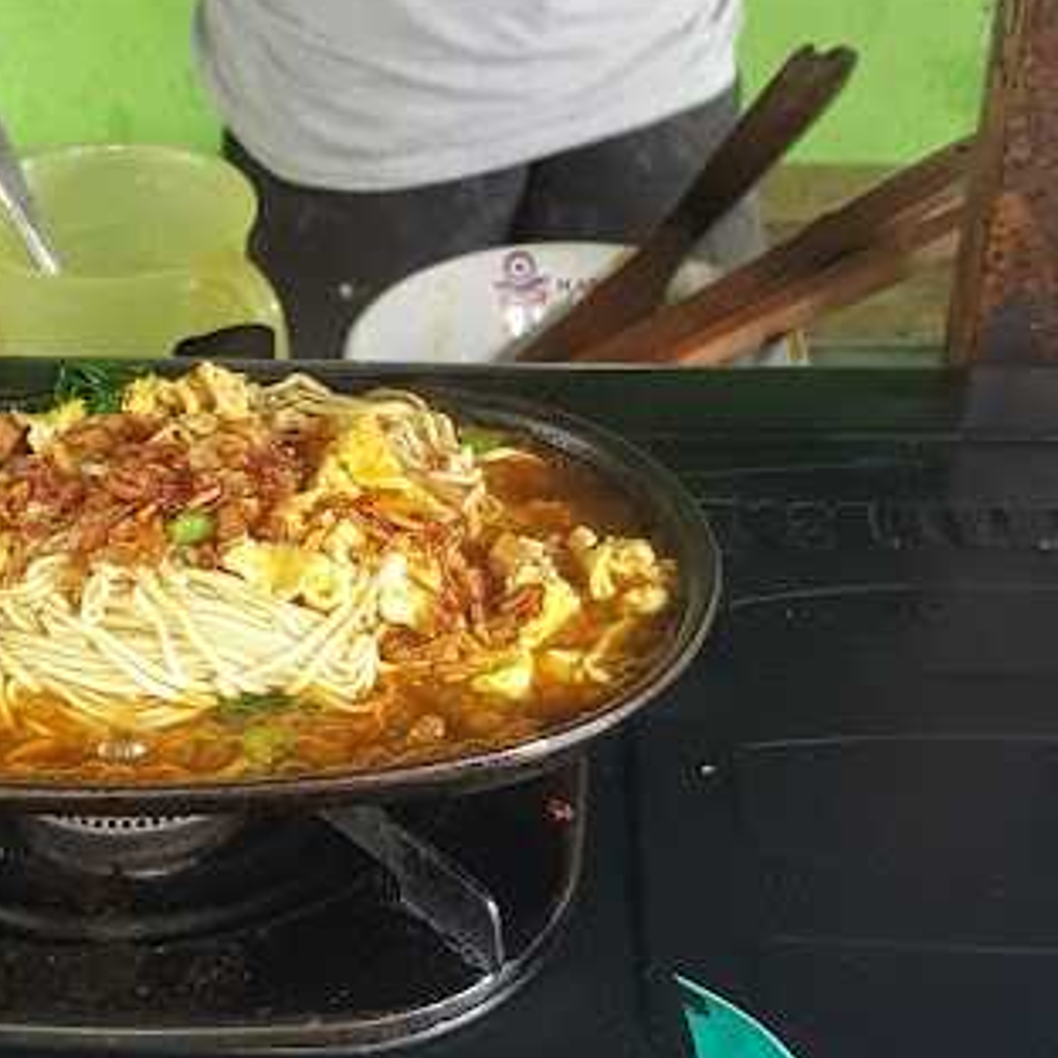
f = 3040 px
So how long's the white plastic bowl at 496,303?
Along its longest axis, the white plastic bowl at 496,303 measures 0.5 feet.
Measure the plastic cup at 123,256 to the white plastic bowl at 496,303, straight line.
The plastic cup at 123,256 and the white plastic bowl at 496,303 are 0.6 feet apart.
